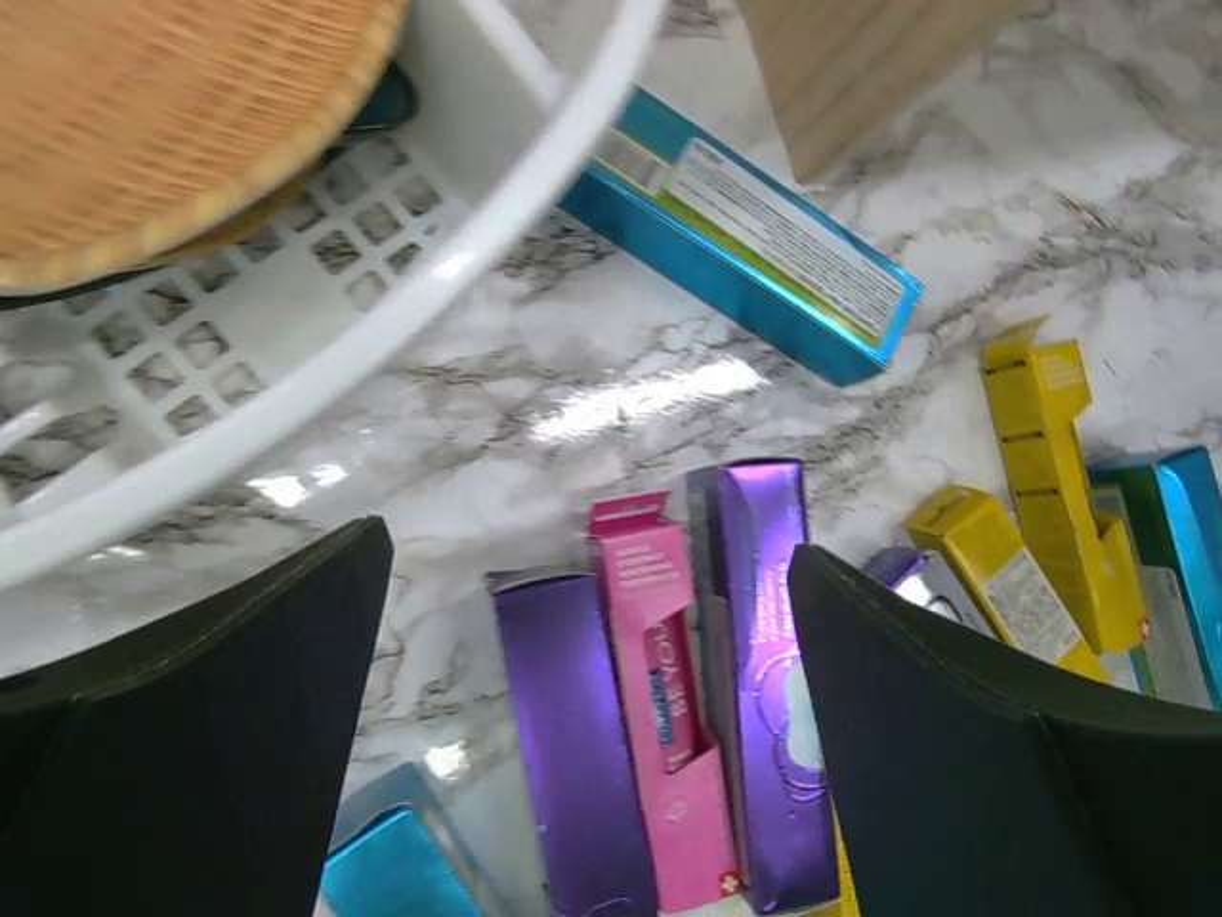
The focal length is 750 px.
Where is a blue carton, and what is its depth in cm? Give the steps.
Pixel: (669, 191)
Edges: (711, 304), (787, 190)
Size in the image = √((787 − 711)² + (304 − 190)²) = 137 px
Physical size ≈ 6.1 cm
Depth = focal length × physical size ÷ size in the image = 750 × 6.1 ÷ 137 = 33.4 cm
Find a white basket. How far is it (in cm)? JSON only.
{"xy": [163, 377], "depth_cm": 29.7}
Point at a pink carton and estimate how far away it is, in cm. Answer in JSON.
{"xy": [638, 545], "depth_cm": 31.4}
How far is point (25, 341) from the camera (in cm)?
28.2
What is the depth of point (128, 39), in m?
0.240
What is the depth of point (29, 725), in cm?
6.1
